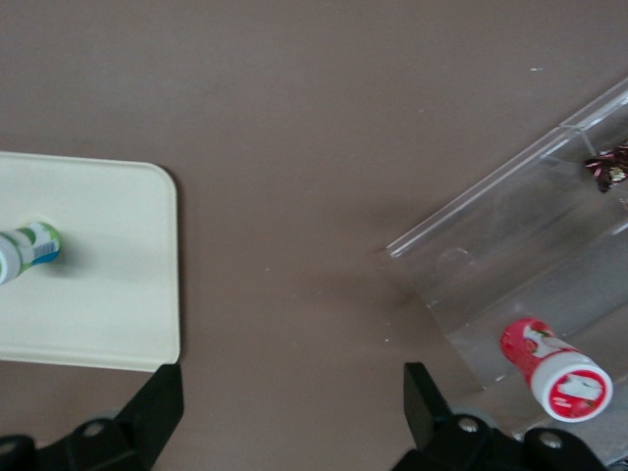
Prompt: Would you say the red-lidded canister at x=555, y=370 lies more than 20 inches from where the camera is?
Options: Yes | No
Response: No

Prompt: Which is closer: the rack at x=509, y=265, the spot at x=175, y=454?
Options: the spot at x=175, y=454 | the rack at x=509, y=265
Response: the rack at x=509, y=265

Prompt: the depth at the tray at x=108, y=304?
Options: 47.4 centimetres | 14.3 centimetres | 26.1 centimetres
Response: 47.4 centimetres

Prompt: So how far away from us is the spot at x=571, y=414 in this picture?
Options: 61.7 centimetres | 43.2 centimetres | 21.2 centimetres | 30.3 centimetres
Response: 30.3 centimetres

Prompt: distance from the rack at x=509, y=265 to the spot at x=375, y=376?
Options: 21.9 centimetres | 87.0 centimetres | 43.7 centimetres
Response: 21.9 centimetres

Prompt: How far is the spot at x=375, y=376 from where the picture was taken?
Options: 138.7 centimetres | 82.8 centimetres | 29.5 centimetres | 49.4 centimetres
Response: 49.4 centimetres

